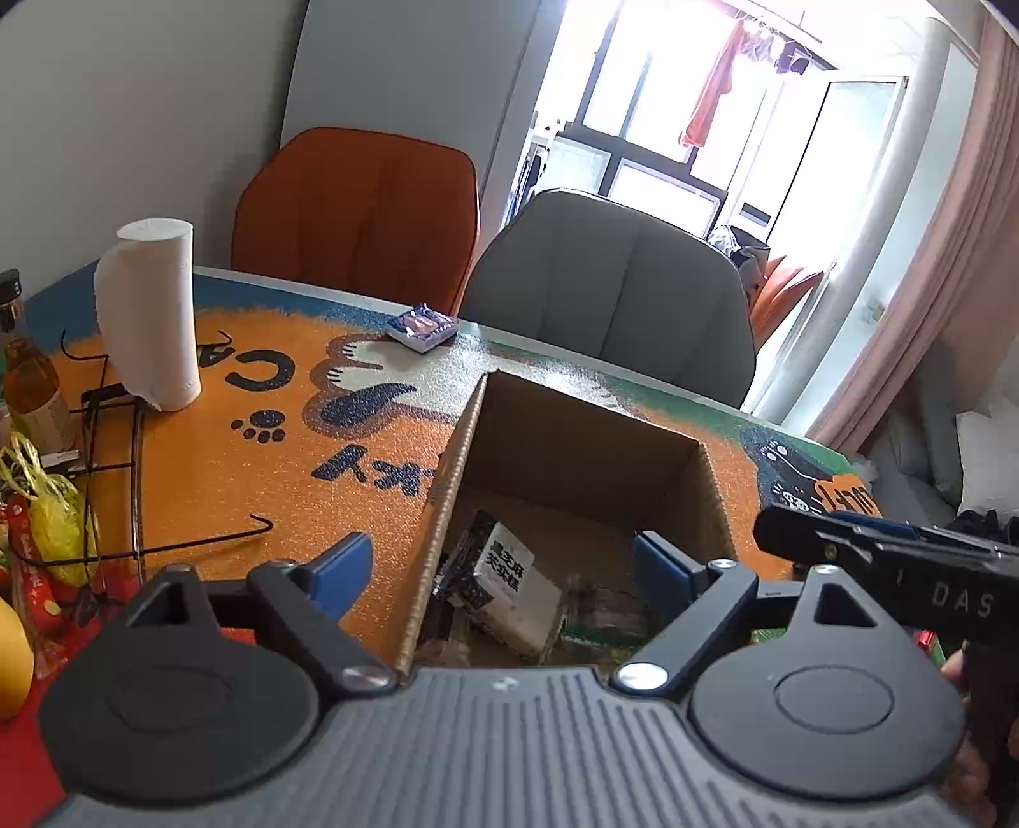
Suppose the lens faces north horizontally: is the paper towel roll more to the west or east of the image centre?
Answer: west
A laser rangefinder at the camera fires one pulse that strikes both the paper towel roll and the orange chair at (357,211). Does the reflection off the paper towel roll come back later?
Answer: no
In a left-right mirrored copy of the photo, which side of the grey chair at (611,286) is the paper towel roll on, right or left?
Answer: right
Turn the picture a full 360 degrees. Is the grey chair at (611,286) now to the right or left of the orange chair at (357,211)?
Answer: right
